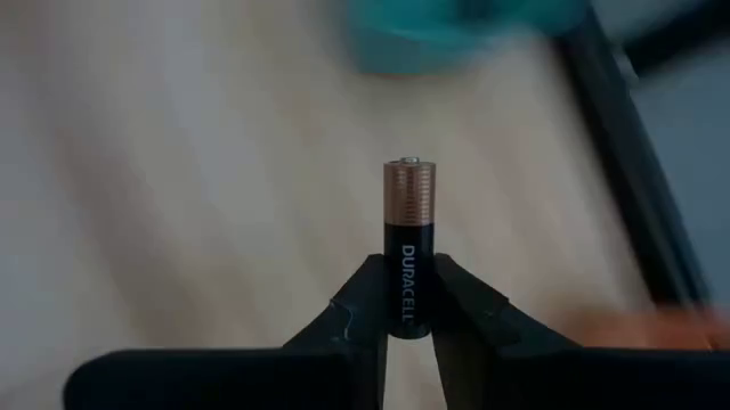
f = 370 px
### Pick the nearer of the point at [703, 218] and the point at [56, 370].
The point at [56, 370]

### How far off is the point at [54, 49] from whoever took this picture? Roughly is fine.
0.17 metres

### Tell me the distance from the viewpoint to the point at [107, 219]. Roughly is fine.
0.17 metres

### Compute the depth of the point at [227, 31] in camera coordinates. Roughly is fine.
0.19 metres

### So how far away from us is the point at [81, 349] in this picture? Roughly is fine.
0.16 metres

### Looking at this photo, what's the depth of the point at [5, 54]? Roughly is fine.
0.16 metres

### How far is the point at [54, 49] to the point at [81, 349]? Roughly is fine.
0.14 metres

